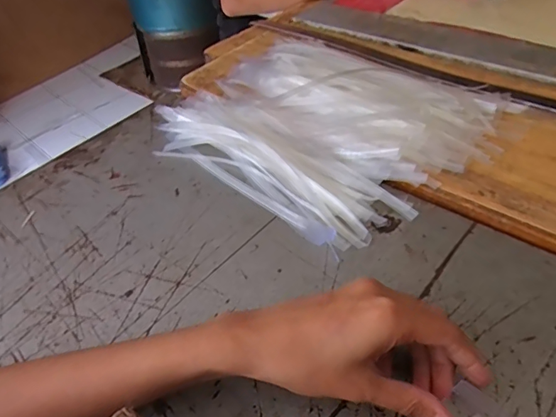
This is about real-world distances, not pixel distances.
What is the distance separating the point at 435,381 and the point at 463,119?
0.263 m

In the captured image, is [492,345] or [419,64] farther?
[419,64]

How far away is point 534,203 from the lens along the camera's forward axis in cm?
35.2

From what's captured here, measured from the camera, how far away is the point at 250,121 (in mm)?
461

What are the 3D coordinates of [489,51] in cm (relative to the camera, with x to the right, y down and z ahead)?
(25.0, -18.6, 53.1)

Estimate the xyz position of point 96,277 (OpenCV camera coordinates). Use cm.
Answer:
(-14.4, 5.5, 35.7)

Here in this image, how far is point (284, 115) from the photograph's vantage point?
46.4cm

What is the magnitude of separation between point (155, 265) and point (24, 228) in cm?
14.3

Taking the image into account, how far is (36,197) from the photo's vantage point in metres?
0.437

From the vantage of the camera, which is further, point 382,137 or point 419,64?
point 419,64

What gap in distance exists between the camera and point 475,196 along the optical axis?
0.363m

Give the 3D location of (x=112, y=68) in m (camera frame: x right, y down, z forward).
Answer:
(-0.902, -0.767, 2.455)

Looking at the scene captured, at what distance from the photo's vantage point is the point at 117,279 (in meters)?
0.352

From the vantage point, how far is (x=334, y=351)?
22.6cm

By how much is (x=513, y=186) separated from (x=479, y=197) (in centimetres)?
3.4

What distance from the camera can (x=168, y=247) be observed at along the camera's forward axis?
0.373 m

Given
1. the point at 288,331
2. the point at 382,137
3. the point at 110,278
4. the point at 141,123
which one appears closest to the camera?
the point at 288,331

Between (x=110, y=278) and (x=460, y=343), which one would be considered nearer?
(x=460, y=343)

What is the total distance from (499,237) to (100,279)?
0.313 metres

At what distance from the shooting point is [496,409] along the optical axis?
25.4 cm

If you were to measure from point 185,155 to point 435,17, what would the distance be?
418mm

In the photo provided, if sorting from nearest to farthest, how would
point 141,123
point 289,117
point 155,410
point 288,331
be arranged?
point 288,331 → point 155,410 → point 289,117 → point 141,123

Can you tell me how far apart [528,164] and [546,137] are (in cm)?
4.8
